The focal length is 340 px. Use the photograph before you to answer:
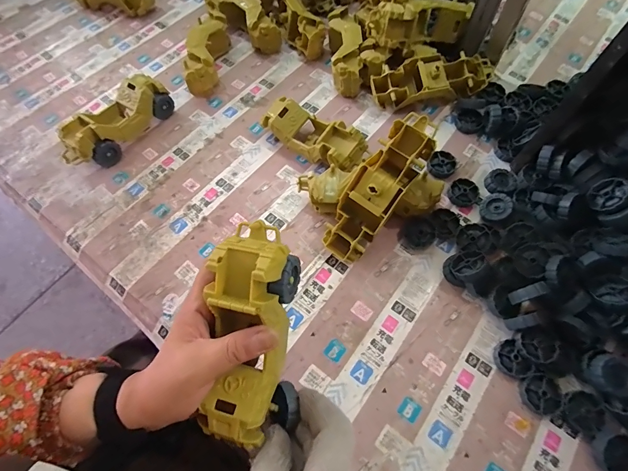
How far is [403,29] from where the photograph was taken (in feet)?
1.626

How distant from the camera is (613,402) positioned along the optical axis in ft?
1.109

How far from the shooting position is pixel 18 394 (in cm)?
26.6

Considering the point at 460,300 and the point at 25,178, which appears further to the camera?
the point at 25,178

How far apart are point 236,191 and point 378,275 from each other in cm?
22.4

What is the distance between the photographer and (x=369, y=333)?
0.382 m

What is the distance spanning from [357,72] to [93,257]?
0.449 m

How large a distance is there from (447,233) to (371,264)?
0.105 m

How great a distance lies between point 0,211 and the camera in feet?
4.261

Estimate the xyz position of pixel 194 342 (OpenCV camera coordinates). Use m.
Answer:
(-0.089, 0.079, 0.250)

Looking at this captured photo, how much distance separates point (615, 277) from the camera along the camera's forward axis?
370mm

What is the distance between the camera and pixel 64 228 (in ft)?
1.516

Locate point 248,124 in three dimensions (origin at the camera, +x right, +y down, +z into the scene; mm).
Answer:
(-102, -175, 533)

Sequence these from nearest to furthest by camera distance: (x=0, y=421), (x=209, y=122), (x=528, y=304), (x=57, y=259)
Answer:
(x=0, y=421) → (x=528, y=304) → (x=209, y=122) → (x=57, y=259)

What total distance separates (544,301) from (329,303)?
24.2 cm

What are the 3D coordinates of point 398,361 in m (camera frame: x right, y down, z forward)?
(0.092, 0.138, 0.369)

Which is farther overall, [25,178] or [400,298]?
[25,178]

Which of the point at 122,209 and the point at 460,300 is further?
the point at 122,209

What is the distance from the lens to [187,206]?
0.462m

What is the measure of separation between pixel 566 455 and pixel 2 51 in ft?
3.514

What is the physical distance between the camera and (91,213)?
0.464 metres

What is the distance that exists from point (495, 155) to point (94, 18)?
798mm

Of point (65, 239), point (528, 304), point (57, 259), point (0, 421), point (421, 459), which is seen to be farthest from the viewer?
point (57, 259)
